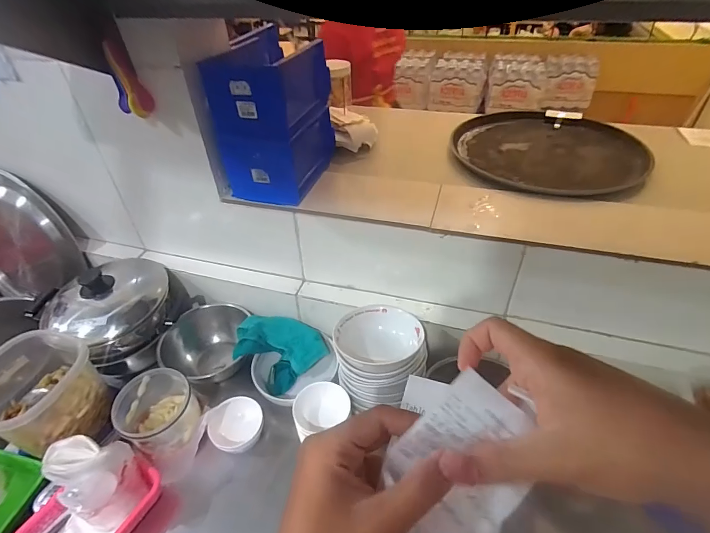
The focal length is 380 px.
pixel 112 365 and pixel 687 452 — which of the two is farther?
pixel 112 365

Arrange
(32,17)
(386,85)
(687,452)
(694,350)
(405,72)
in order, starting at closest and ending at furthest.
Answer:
(687,452) < (32,17) < (694,350) < (386,85) < (405,72)

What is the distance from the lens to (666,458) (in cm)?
19.0

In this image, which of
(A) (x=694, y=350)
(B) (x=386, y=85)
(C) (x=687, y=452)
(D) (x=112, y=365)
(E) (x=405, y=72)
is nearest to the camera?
(C) (x=687, y=452)

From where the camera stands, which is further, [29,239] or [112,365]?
[29,239]

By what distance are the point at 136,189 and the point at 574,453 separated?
2.844 ft

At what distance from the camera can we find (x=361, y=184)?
0.74 m

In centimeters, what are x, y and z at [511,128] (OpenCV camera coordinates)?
(36.9, -32.5, 90.9)

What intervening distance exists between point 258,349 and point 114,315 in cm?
28.1

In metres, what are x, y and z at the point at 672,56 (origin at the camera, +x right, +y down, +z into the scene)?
(1.576, -1.041, 1.911)

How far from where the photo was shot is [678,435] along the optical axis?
0.612ft

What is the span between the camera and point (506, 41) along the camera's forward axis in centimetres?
210.2

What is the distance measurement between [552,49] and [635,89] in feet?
1.64

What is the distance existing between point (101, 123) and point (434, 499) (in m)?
0.80

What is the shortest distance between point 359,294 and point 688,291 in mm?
534

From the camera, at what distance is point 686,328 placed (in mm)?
610

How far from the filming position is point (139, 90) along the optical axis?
2.022 feet

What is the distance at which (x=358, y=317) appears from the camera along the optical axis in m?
0.68

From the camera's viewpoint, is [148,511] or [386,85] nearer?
[148,511]

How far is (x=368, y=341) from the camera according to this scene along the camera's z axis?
2.154ft

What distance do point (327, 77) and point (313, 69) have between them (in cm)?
6.1

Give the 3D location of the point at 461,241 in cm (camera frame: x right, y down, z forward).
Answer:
(18.9, -4.4, 68.1)

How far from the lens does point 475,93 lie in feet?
6.47
